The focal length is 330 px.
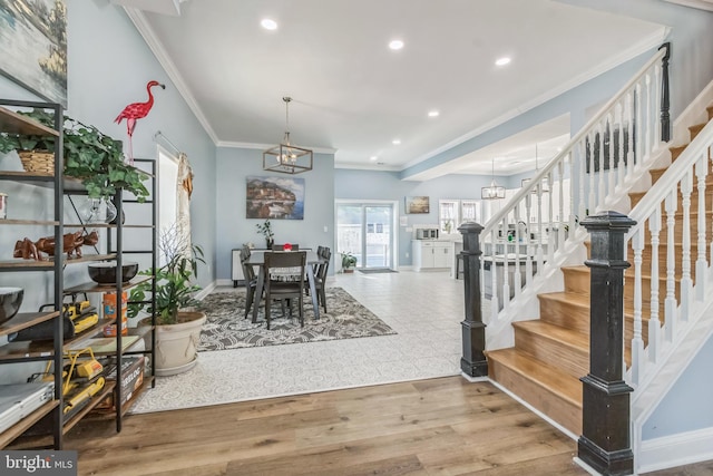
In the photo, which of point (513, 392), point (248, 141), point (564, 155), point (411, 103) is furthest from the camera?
point (248, 141)

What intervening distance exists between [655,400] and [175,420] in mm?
2439

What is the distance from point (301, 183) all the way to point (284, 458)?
5630 millimetres

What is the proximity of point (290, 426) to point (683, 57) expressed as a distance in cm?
413

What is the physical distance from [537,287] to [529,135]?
3234 mm

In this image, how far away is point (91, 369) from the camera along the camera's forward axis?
1.62 meters

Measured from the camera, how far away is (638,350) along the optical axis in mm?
1513

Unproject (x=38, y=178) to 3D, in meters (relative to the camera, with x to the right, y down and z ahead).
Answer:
(-1.15, -0.21, 1.18)

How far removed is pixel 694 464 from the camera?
1.50 m

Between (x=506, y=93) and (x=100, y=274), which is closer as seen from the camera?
(x=100, y=274)

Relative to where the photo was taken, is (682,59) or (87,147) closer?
(87,147)

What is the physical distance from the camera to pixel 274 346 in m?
3.03

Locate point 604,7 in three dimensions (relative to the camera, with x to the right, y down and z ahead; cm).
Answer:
(178, -166, 234)

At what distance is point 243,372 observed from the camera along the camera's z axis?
2.46 meters

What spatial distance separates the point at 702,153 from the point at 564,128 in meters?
3.41

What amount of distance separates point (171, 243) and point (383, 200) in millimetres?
5986

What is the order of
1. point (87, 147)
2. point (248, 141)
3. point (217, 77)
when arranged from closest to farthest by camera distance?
1. point (87, 147)
2. point (217, 77)
3. point (248, 141)

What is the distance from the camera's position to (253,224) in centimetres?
653

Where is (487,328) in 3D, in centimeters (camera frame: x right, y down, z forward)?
(99, 68, 247)

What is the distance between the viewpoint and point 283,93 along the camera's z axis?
13.3 ft

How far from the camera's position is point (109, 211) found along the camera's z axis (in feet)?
5.36

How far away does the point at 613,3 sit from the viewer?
2.37 meters

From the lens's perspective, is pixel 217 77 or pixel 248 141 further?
pixel 248 141
